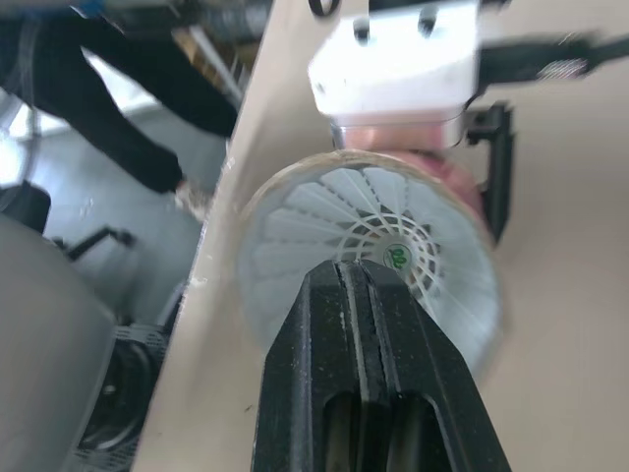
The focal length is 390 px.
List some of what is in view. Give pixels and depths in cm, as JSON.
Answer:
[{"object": "shuttlecock", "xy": [394, 230], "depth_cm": 14.5}]

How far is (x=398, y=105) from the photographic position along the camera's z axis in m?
0.110

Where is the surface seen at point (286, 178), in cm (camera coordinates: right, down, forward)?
(-0.9, -1.8, 11.9)

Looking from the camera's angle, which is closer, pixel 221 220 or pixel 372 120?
pixel 372 120

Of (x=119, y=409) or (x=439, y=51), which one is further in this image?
(x=119, y=409)

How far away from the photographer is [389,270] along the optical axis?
8.2 cm

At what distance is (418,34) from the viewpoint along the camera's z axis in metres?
0.112

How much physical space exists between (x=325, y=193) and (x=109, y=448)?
26.6 cm

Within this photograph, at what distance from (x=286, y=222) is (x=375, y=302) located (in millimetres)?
66

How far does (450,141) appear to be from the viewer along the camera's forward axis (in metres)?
0.120

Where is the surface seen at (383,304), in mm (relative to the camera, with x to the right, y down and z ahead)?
(12, 12, 68)

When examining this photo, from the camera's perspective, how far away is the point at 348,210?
0.448ft

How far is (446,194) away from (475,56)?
0.038m

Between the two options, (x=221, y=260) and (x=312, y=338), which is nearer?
(x=312, y=338)

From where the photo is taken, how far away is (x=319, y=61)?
114 millimetres

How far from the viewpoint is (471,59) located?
3.98 inches

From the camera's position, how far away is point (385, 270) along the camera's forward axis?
0.082m

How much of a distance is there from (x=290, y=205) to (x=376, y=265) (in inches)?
1.95
